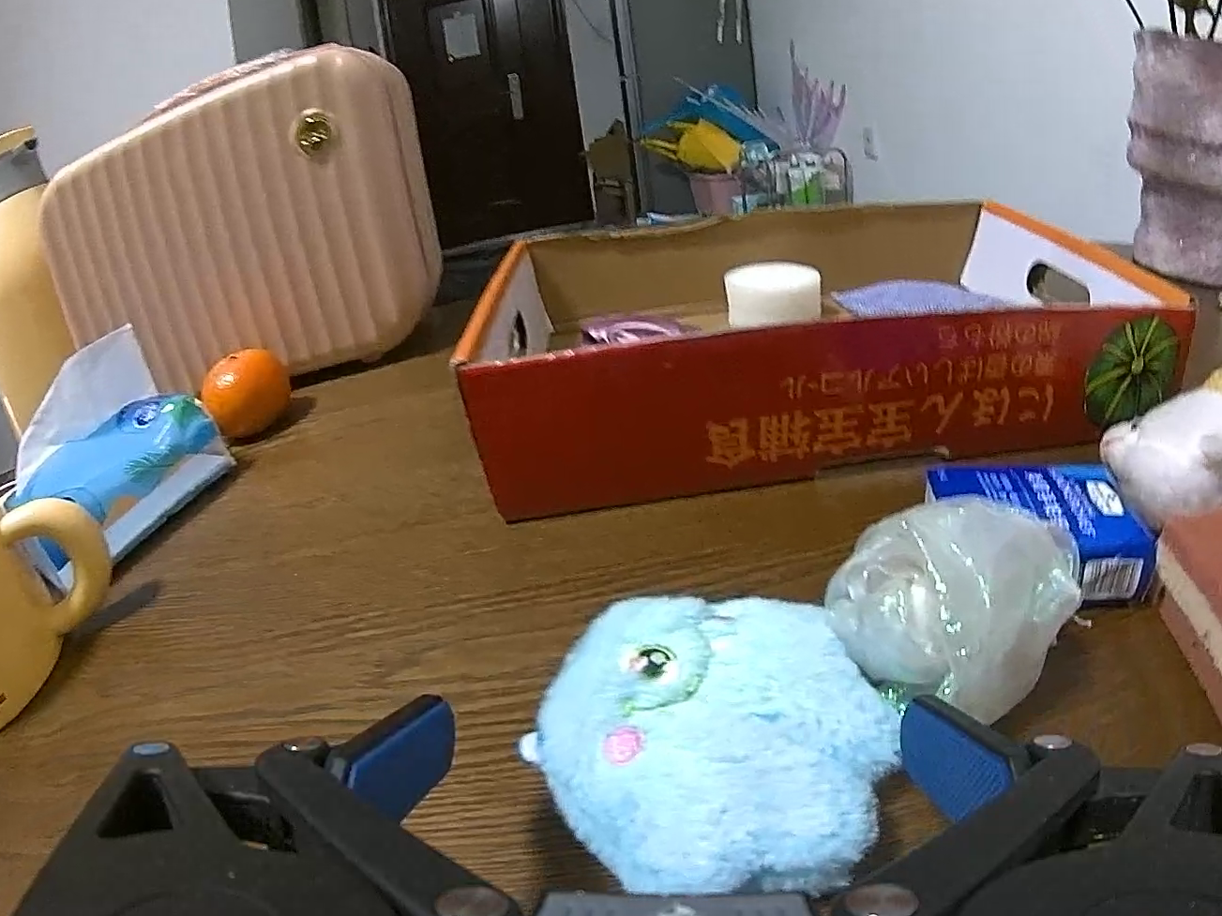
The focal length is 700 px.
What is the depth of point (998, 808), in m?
0.077
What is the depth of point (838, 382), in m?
0.257
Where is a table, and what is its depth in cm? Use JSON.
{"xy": [356, 523], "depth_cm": 30.0}
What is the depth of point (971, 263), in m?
0.451
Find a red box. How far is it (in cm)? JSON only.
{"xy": [778, 411], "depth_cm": 26.2}
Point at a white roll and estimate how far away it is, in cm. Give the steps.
Pixel: (771, 293)
Endpoints: (725, 298), (820, 289)
Span in pixels = √((820 − 725)² + (298 − 289)²) = 95 px
Real span ≈ 5.9 cm
Depth = focal length × real span / span in pixels = 700 × 5.9 / 95 = 43.5 cm
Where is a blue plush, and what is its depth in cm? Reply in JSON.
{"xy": [717, 748], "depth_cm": 14.2}
